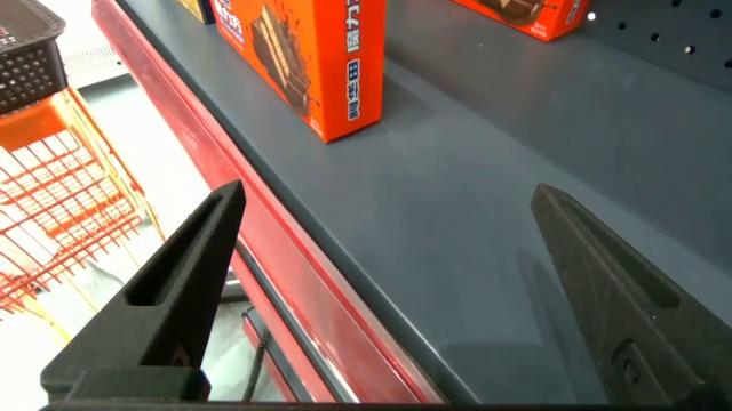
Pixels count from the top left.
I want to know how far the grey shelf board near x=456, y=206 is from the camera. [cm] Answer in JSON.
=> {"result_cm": 14.8}
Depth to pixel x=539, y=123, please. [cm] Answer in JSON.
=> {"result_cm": 18.4}
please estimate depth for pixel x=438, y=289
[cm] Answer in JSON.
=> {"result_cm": 12.5}
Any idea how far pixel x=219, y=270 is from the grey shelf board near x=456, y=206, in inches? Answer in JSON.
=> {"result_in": 3.6}
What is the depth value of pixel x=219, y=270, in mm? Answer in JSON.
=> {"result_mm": 98}
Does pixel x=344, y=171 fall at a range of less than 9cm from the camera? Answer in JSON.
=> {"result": false}
